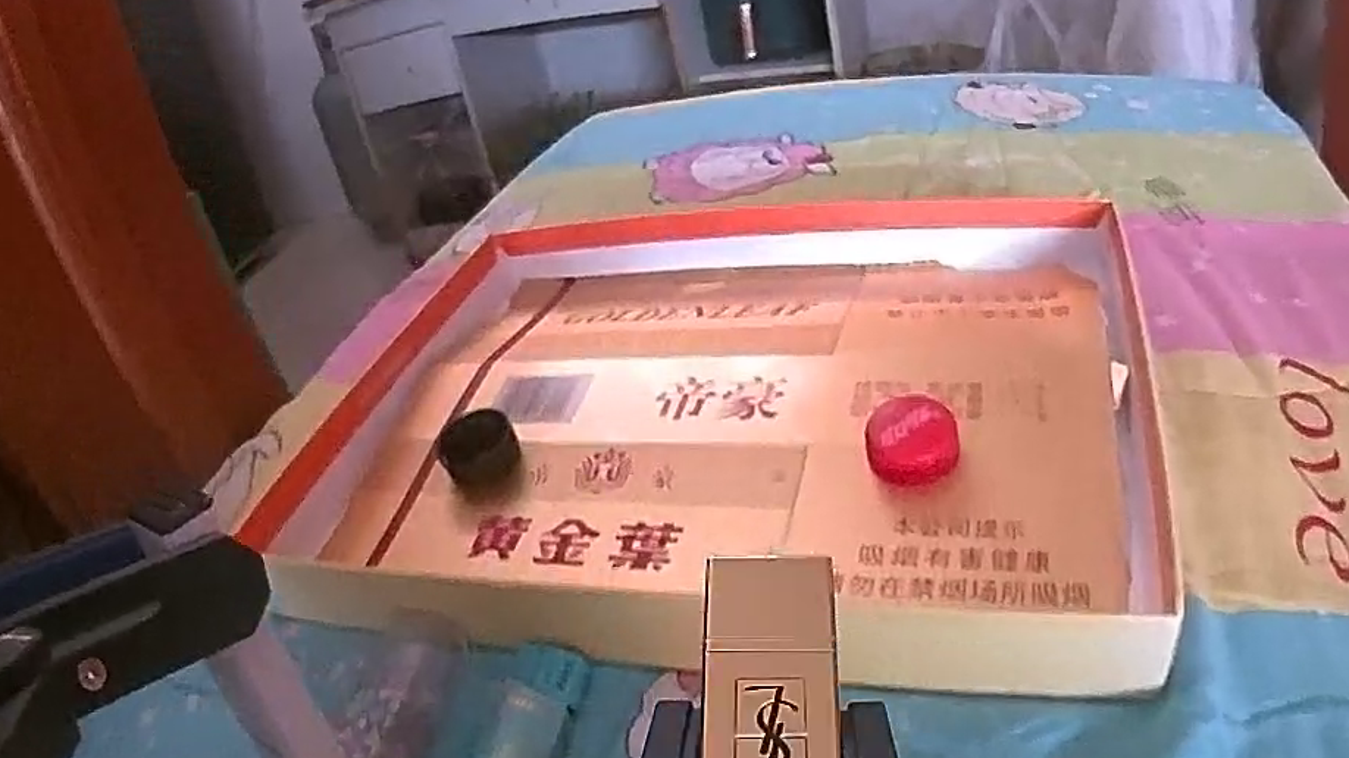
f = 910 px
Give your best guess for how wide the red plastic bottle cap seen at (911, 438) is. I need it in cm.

~2.9 cm

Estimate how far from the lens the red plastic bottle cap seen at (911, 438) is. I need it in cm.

~27.8 cm

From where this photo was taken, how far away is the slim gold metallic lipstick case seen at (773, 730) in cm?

~11.1 cm

